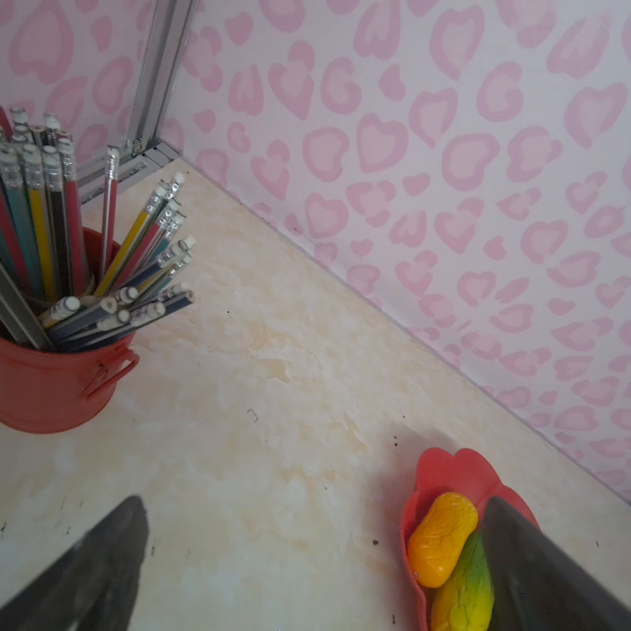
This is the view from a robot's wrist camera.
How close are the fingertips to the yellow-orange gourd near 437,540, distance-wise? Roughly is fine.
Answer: 338 millimetres
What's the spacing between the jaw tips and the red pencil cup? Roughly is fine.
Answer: 207 millimetres
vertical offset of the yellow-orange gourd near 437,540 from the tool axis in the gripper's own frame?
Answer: down by 266 millimetres
